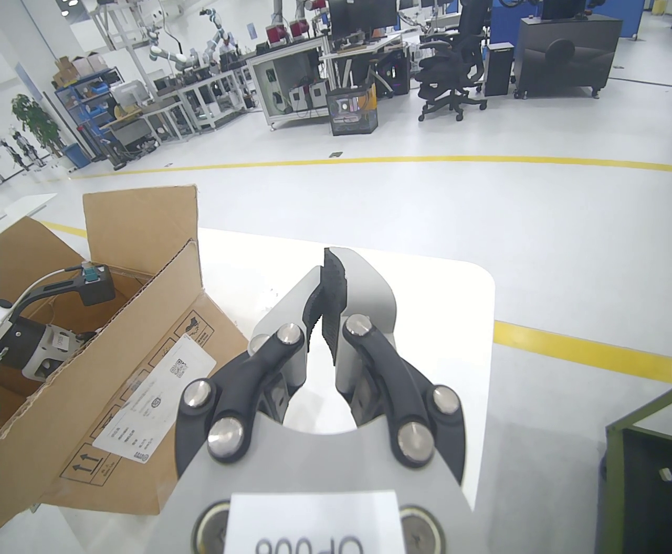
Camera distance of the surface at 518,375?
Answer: 69 cm.
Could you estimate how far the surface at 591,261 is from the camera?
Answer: 83 cm.
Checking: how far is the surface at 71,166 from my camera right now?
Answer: 430 cm.
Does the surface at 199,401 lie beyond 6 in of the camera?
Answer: No.
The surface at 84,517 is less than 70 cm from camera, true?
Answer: Yes.
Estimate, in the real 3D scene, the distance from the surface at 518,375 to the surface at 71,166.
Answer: 664 cm.
